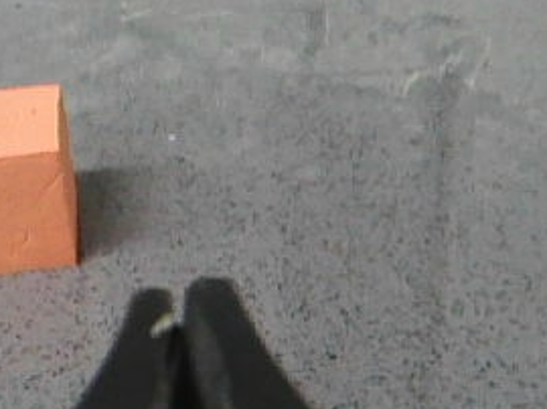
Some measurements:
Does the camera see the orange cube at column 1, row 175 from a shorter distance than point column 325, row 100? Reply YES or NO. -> YES
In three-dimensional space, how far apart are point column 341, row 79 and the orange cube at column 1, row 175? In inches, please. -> About 9.5in
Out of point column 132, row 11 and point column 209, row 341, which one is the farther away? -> Point column 132, row 11
